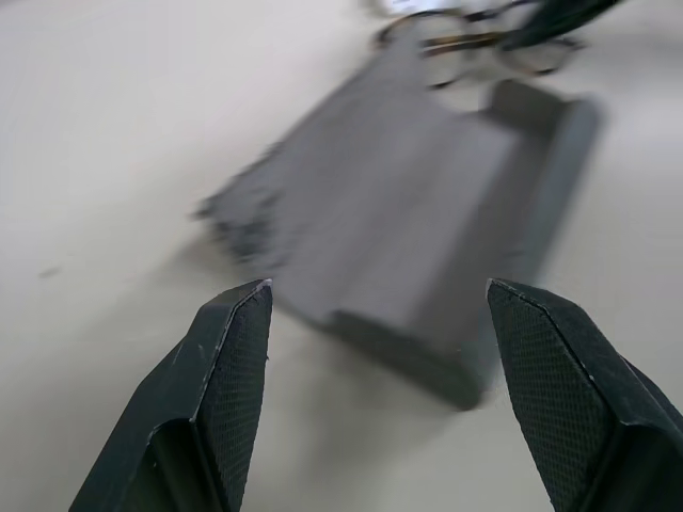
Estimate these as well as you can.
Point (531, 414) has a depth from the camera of 81 millimetres.
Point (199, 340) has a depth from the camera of 71 millimetres.
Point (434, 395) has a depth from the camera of 138 millimetres.
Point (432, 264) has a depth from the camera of 164 millimetres.
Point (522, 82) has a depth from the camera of 201 millimetres.
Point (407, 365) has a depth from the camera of 142 millimetres.
